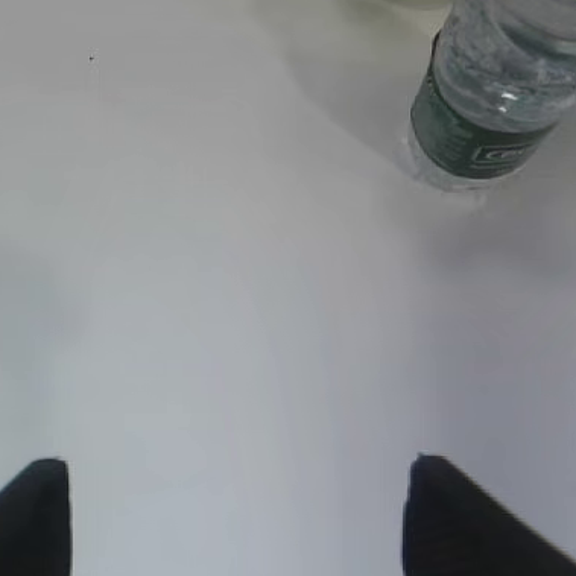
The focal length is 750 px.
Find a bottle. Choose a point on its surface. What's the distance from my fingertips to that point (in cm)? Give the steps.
Where the fingertips would meet: at (237, 510), depth: about 12.0 cm
Bottle: at (528, 41), depth: about 25.6 cm
Ahead = object depth - fingertip depth = 25.6 - 12.0 = 13.6 cm
Right of the fingertips: about 10.1 cm
Down from the fingertips: about -12.4 cm
Straight-line distance = sqrt(ahead^2 + right^2 + down^2) = sqrt(13.6^2 + 10.1^2 + (-12.4)^2) = 21.0 cm
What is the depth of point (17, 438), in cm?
37.8
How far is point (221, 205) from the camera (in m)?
0.386
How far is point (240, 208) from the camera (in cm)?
38.5
